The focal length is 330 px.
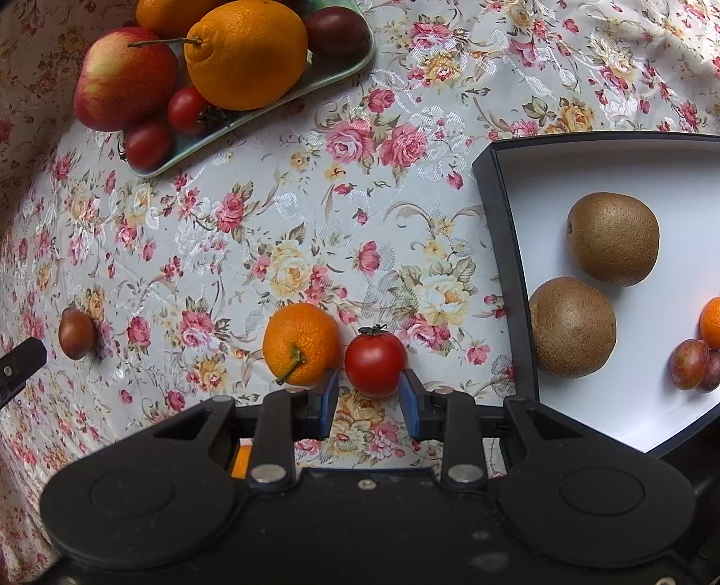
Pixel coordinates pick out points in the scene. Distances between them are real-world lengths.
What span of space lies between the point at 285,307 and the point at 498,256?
0.376 feet

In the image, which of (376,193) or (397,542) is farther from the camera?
(376,193)

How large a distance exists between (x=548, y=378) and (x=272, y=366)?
15.9 centimetres

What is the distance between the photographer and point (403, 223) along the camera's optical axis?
0.177 meters

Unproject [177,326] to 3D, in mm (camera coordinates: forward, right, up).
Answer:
(191, -124, -20)

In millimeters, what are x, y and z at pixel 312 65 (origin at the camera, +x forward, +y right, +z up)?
(167, -34, 139)

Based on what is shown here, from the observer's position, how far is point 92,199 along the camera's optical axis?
0.188 m

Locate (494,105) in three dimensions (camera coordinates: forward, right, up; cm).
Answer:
(16.4, 7.3, 11.1)

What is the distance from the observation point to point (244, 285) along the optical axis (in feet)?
0.610

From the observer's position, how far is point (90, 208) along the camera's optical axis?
0.619 feet

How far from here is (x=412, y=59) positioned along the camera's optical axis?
16.6 cm

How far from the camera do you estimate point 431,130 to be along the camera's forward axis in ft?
0.556

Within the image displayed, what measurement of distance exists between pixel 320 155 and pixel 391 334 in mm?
106

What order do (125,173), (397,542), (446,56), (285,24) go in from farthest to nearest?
(125,173)
(446,56)
(285,24)
(397,542)

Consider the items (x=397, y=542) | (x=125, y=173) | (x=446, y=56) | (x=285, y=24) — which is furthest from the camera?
(x=125, y=173)

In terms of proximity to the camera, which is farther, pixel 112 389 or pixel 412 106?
pixel 112 389

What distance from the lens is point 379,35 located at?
0.546 feet

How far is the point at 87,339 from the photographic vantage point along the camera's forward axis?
0.605ft

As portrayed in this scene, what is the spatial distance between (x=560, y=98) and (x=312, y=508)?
23.4 centimetres

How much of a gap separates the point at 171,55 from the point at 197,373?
20.9 centimetres

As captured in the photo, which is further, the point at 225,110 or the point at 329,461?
the point at 329,461

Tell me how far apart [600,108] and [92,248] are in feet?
1.242

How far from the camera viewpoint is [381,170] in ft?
0.571
